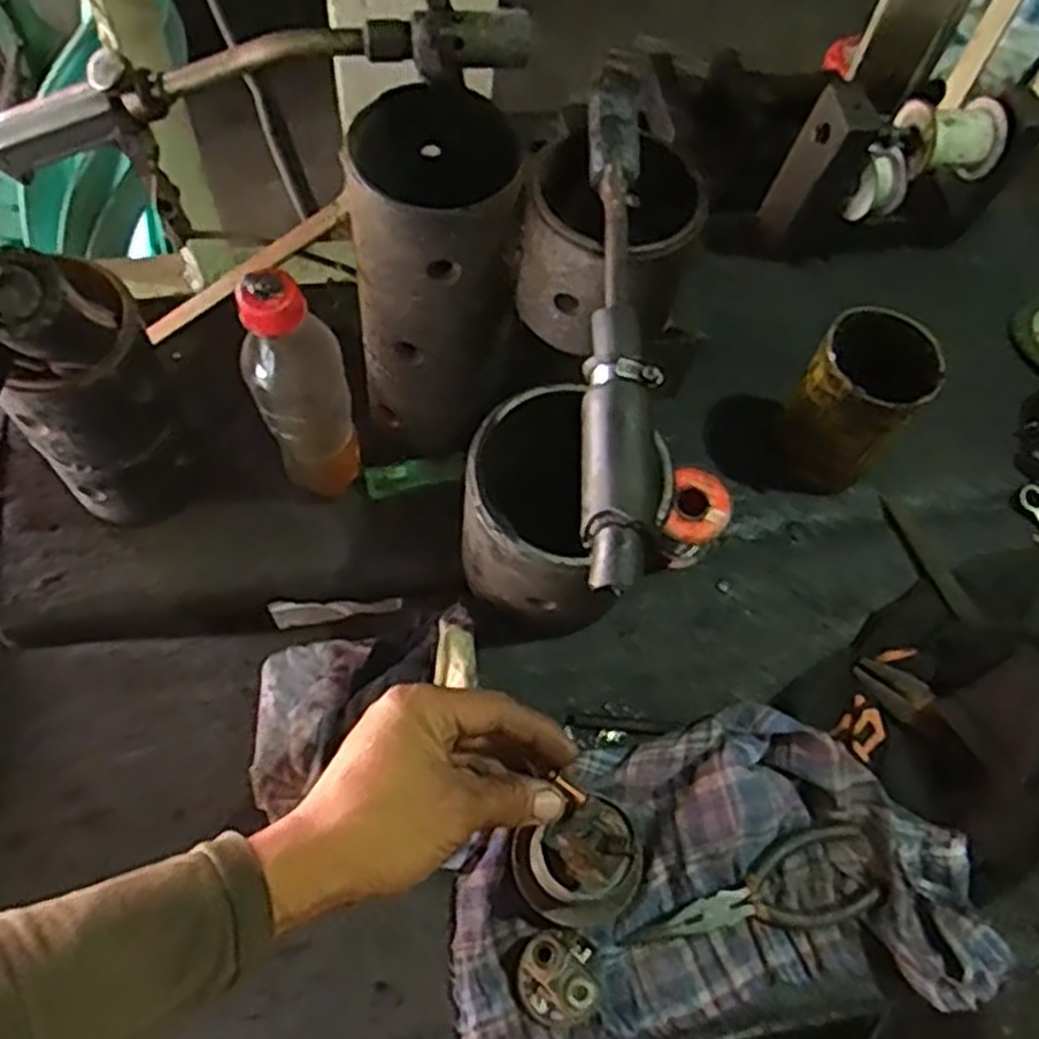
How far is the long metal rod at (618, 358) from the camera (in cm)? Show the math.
Edges: (622, 57), (618, 594)
True span across the line of sight ≈ 23.8 cm
Span in pixels = √((622 - 618)² + (594 - 57)²) = 537 px
Focal length ≈ 870 px
Distance from the camera = focal length · true span / span in pixels = 870 · 23.8 / 537 = 38.6 cm
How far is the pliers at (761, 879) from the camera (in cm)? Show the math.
Edges: (647, 944), (874, 879)
True span across the line of sight ≈ 13.6 cm
Span in pixels = √((874 - 647)² + (944 - 879)²) = 236 px
Distance from the camera = focal length · true span / span in pixels = 870 · 13.6 / 236 = 50.1 cm
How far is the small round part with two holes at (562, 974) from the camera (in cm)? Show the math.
Edges: (557, 930), (558, 1030)
True span across the line of sight ≈ 5.4 cm
Span in pixels = √((558 - 557)² + (1030 - 930)²) = 100 px
Distance from the camera = focal length · true span / span in pixels = 870 · 5.4 / 100 = 47.0 cm
